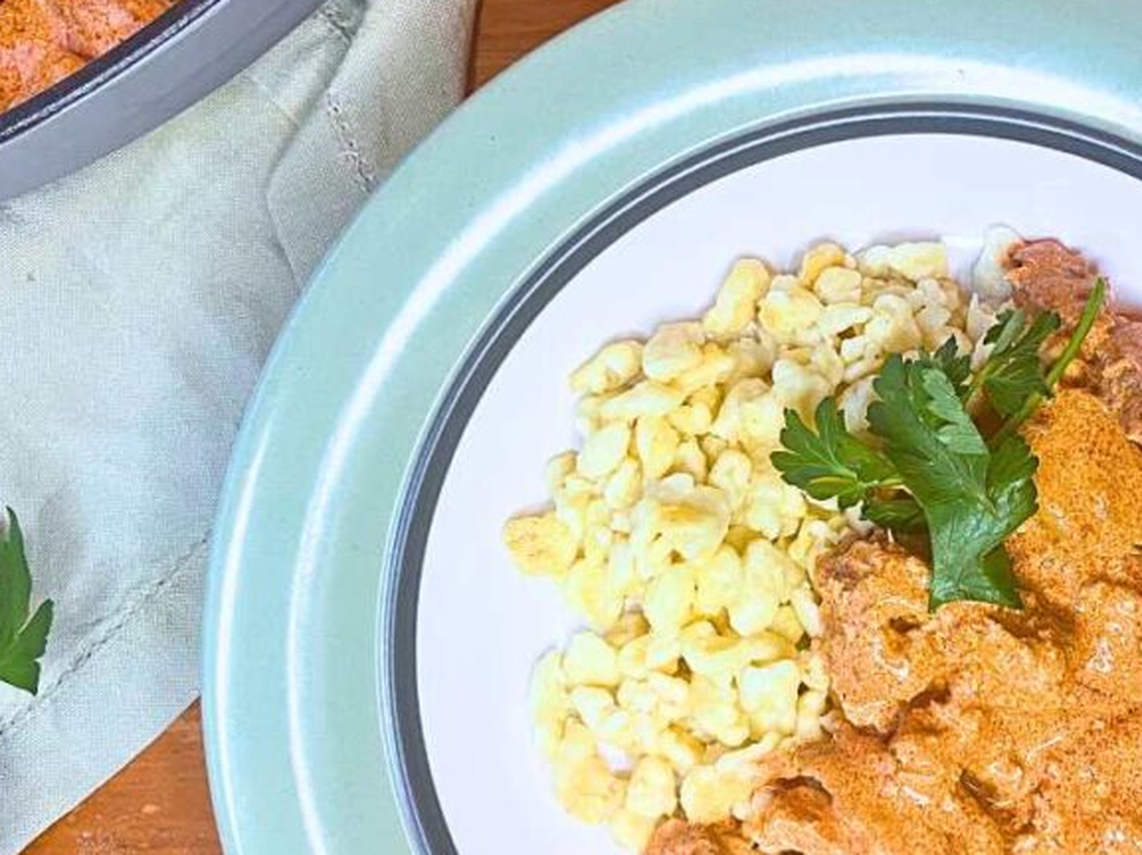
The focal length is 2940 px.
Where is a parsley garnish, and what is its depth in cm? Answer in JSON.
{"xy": [943, 448], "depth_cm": 49.2}
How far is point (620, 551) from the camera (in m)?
0.53
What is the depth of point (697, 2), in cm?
52.1
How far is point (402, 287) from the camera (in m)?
0.52
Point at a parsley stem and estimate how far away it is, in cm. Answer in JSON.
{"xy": [1061, 361], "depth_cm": 51.0}
